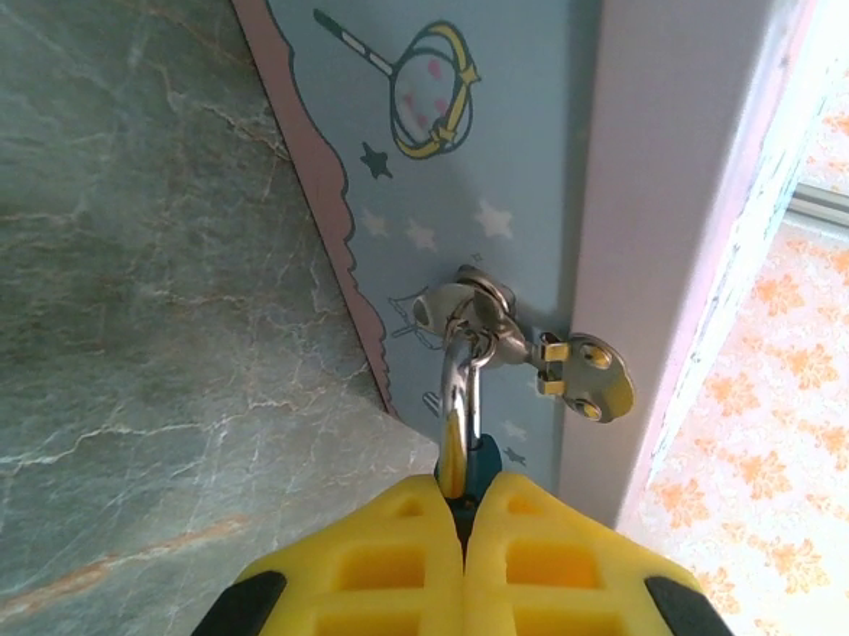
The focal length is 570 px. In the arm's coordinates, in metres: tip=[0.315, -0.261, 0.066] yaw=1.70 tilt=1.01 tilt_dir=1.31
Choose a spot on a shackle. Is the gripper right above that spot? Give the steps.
Shackle: at (459, 389)
Spot straight below the gripper: (242, 370)
Offset right in the image ≈ 0.008 m
Offset up in the image ≈ 0.021 m (measured parallel to the ground, though from here the point appears below the landing spot)
Image right, in the arm's axes = (cos(yaw), sin(yaw)) = (cos(1.70), sin(1.70)) = (-0.129, 0.992)
Image up, in the arm's axes = (-sin(yaw), cos(yaw)) = (-0.992, -0.129)
Move = offset right × image right + offset up × image up = 0.008 × (-0.129, 0.992) + 0.021 × (-0.992, -0.129) = (-0.022, 0.005) m
Target = tip + move = (0.315, -0.261) + (-0.022, 0.005) = (0.293, -0.256) m
Distance to move = √((-0.022)² + 0.005²) = 0.023 m
Lined up (within 0.02 m)? 0.023 ≥ 0.02, so no
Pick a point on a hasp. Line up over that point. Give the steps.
Hasp: at (586, 376)
Spot straight below the gripper: (242, 370)
Offset right in the image ≈ 0.022 m
Offset up in the image ≈ 0.019 m
Image right, in the arm's axes = (cos(yaw), sin(yaw)) = (cos(1.70), sin(1.70)) = (-0.129, 0.992)
Image up, in the arm's axes = (-sin(yaw), cos(yaw)) = (-0.992, -0.129)
Move = offset right × image right + offset up × image up = 0.022 × (-0.129, 0.992) + 0.019 × (-0.992, -0.129) = (-0.022, 0.019) m
Target = tip + move = (0.315, -0.261) + (-0.022, 0.019) = (0.293, -0.242) m
Distance to move = √((-0.022)² + 0.019²) = 0.029 m
Lined up before moving (within 0.02 m)? 0.029 ≥ 0.02, so no
